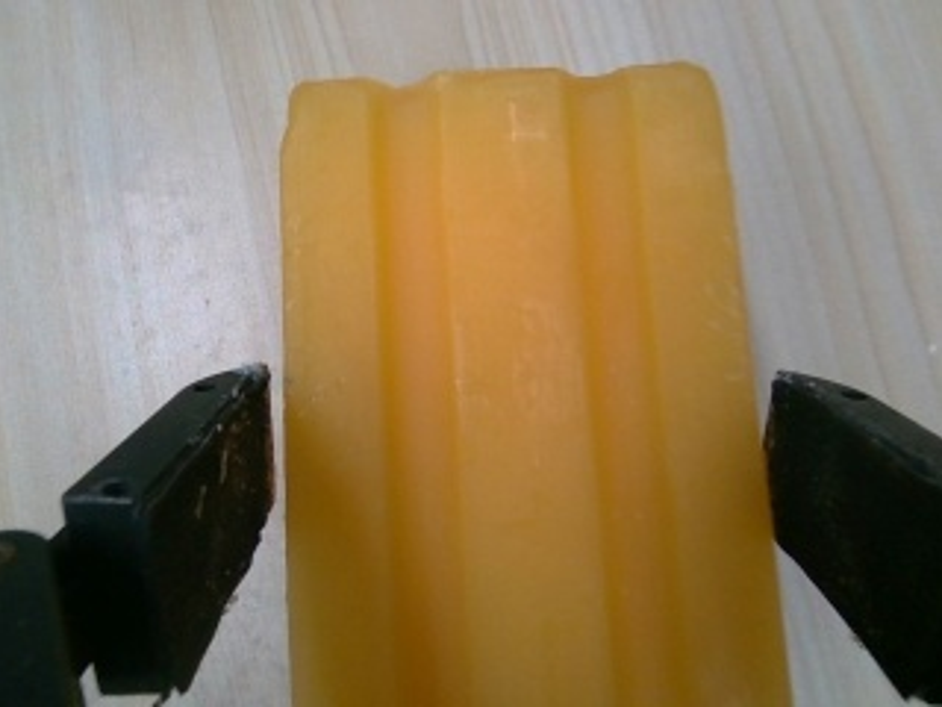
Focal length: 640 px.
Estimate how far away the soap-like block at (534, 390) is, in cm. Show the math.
Physical size ≈ 7.1 cm
Endpoints: (286, 399), (750, 384)
Size in the image = √((750 - 286)² + (399 - 384)²) = 464 px
Distance = focal length × physical size / size in the image = 640 × 7.1 / 464 = 9.8 cm
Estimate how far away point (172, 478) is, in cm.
6.7
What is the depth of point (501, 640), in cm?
9.2
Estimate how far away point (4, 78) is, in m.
0.19
